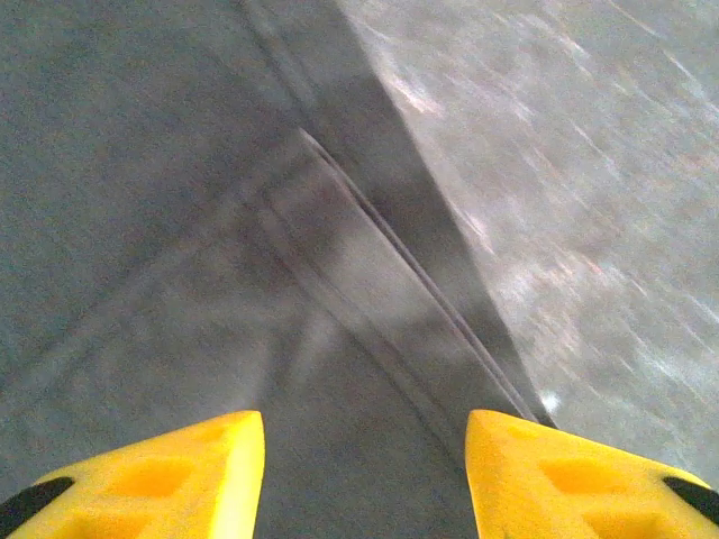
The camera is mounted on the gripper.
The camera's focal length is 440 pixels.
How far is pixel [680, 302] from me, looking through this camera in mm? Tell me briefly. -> Depth: 129 millimetres.
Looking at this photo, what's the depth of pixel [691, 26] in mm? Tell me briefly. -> Close to 120 millimetres.
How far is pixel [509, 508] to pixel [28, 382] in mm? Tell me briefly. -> The distance is about 131 millimetres.
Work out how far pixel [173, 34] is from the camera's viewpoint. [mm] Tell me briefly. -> The camera is 116 millimetres from pixel [173, 34].
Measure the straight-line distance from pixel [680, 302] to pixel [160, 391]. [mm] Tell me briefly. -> It's about 155 millimetres.
